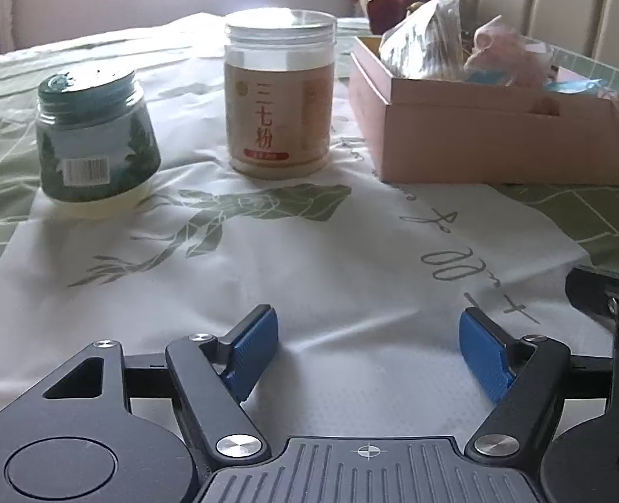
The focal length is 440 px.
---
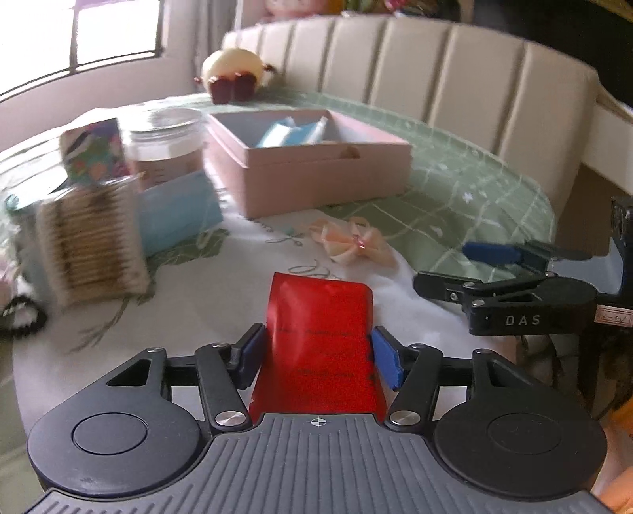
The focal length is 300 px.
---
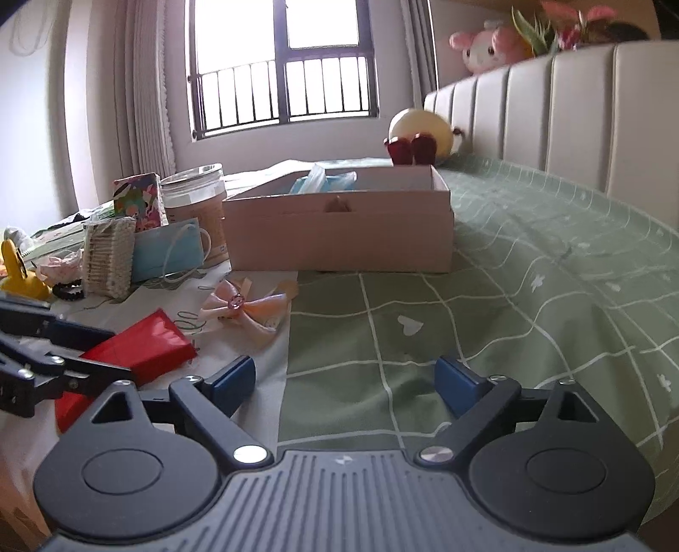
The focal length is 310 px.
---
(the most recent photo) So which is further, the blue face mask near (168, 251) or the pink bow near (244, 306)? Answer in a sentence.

The farther one is the blue face mask.

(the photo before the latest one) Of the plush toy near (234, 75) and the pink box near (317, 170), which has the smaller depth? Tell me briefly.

The pink box, it seems.

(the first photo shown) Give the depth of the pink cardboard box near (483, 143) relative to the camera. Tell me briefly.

Roughly 251 mm.

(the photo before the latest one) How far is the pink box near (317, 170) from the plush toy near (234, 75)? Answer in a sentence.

I get 794 mm.

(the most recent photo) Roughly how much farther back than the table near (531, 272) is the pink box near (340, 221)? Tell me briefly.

Roughly 53 mm.

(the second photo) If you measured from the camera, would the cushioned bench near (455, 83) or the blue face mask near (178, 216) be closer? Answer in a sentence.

The nearer one is the blue face mask.

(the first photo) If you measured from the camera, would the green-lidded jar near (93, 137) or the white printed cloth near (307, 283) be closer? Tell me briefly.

The white printed cloth, it seems.

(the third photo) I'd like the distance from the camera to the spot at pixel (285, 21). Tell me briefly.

1733 mm.

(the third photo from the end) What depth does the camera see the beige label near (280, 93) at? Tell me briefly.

247 mm from the camera.

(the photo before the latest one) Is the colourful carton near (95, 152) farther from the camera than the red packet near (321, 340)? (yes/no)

Yes.

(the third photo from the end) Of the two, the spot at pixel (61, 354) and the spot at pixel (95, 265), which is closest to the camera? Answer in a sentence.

I'd say the spot at pixel (61, 354).

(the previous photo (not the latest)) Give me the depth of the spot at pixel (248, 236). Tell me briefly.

231 mm, roughly.

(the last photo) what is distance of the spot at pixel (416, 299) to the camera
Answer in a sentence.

The camera is 206 mm from the spot at pixel (416, 299).

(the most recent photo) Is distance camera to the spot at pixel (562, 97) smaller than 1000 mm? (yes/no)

Yes.

